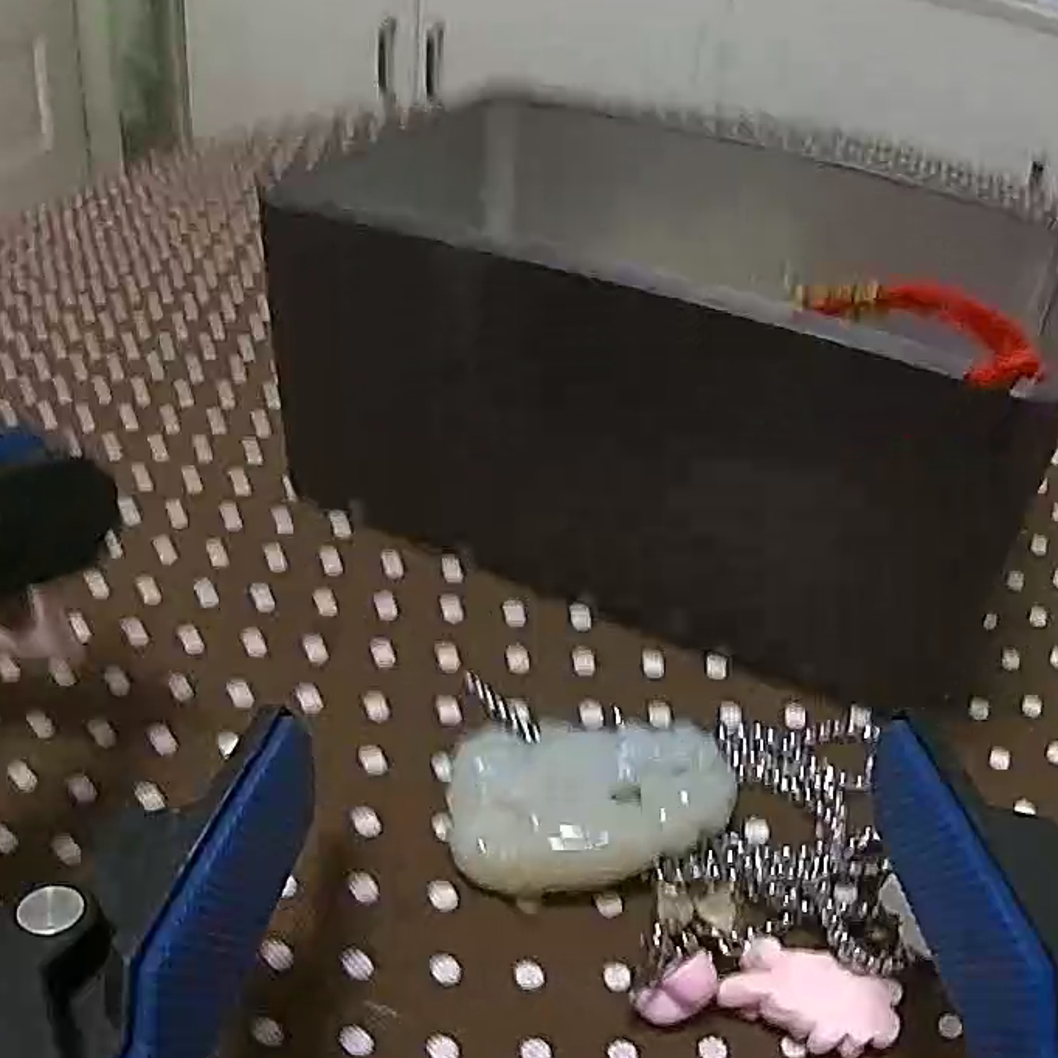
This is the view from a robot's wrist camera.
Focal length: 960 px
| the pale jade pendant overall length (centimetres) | 4.1 |
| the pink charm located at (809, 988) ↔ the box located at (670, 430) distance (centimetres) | 8.5 |
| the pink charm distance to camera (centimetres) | 11.3 |
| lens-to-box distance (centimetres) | 14.7 |
